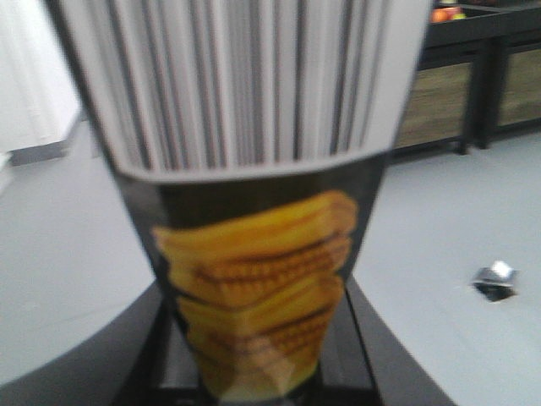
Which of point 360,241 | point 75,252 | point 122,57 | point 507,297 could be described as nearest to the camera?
point 122,57

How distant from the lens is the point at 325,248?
0.222 ft

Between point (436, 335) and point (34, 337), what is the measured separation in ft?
4.32

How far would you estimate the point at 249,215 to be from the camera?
0.202ft

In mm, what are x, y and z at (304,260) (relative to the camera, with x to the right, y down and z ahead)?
(7, 12, 67)

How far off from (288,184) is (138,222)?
1.09 inches

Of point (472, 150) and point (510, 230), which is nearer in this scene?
point (510, 230)

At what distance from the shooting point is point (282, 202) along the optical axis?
0.202 feet

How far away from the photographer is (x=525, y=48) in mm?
2131

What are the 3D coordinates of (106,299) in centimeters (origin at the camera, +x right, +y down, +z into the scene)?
(-57.5, 42.8, 156.4)

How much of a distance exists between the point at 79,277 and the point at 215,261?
71.75 inches

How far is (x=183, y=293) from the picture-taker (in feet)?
0.24

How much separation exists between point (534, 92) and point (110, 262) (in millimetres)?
2332

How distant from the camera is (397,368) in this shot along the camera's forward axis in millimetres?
81

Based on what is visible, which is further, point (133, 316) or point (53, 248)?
point (53, 248)

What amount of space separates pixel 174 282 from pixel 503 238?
6.155 ft

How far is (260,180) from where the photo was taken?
0.06 metres

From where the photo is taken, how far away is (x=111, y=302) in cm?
155.2

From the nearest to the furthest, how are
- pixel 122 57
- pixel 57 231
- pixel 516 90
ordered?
pixel 122 57 → pixel 57 231 → pixel 516 90

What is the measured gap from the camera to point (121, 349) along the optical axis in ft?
0.27

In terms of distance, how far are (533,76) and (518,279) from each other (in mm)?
1307

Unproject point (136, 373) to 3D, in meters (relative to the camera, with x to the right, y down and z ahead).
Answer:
(-0.023, 0.035, 0.077)

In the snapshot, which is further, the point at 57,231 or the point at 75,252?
the point at 57,231
